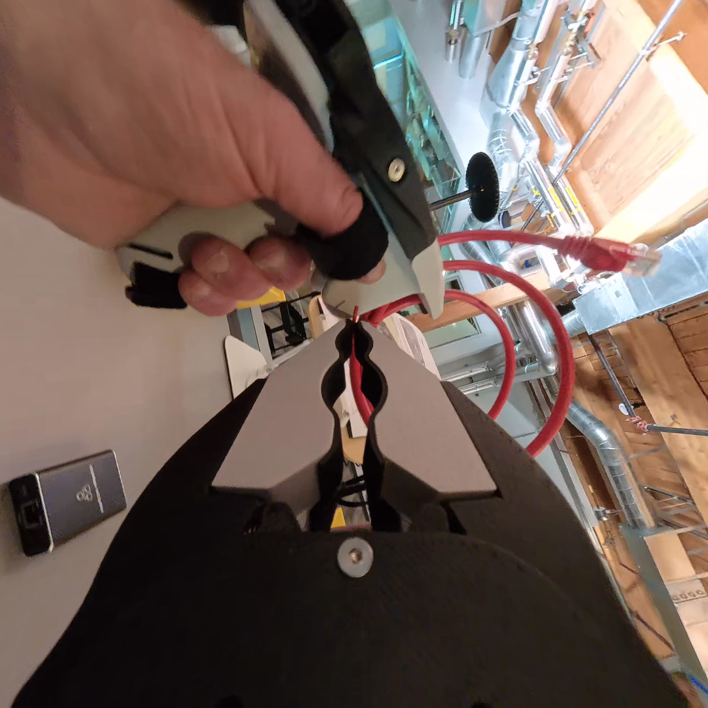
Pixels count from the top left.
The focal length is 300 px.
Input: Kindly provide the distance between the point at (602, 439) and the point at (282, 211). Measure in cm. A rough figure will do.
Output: approximately 367 centimeters
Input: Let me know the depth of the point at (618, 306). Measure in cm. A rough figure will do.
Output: approximately 202 centimeters
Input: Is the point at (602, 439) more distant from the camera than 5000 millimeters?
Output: no
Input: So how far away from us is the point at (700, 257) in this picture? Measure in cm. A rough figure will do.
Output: approximately 145 centimeters
